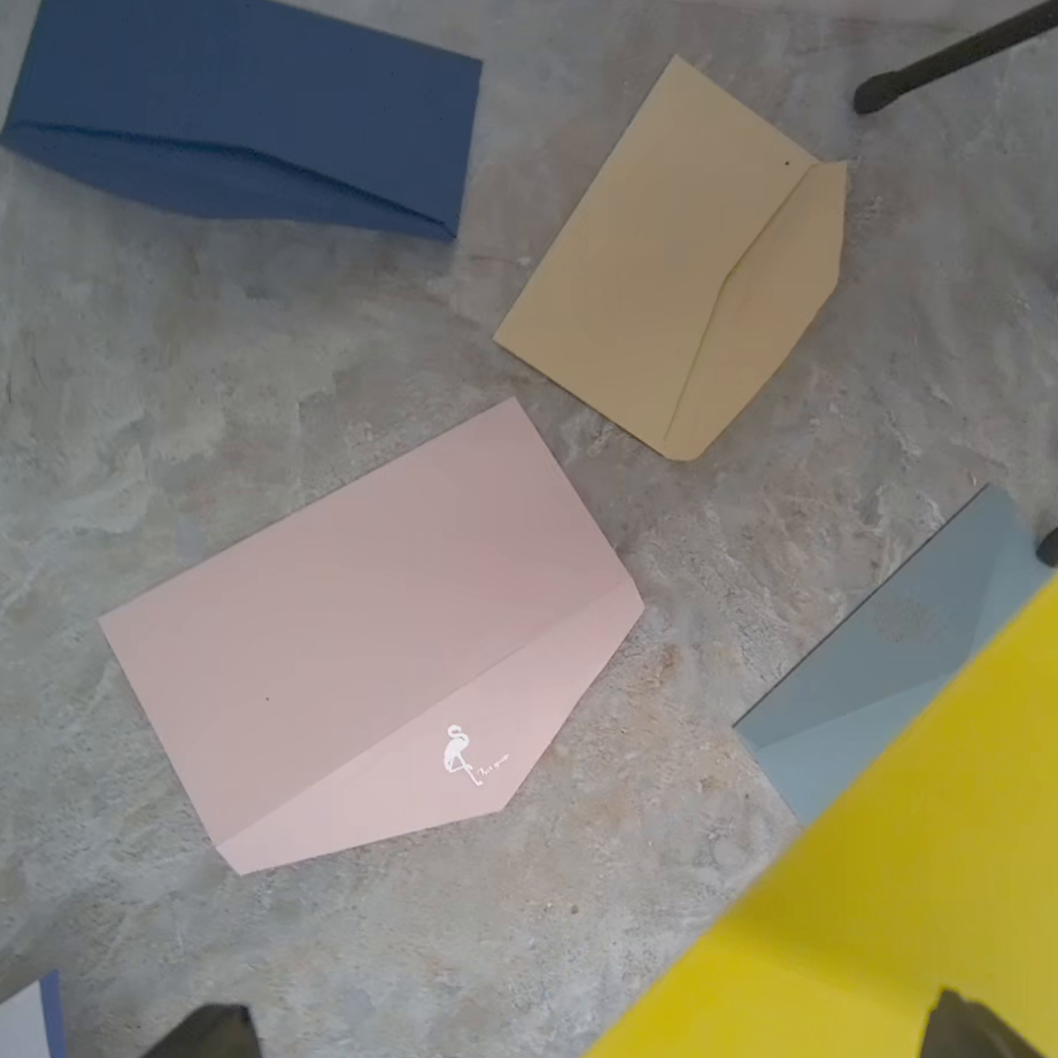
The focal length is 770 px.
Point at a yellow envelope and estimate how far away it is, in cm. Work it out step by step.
Pixel: (676, 293)
Edges: (582, 199), (797, 338)
Size in pixels = sqrt((797 - 582)^2 + (338 - 199)^2) = 256 px
Actual size: about 14.3 cm
Depth = focal length * actual size / size in pixels = 770 * 14.3 / 256 = 43.0 cm
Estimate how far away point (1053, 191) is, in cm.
51.9
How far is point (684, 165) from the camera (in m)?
0.45
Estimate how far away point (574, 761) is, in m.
0.37
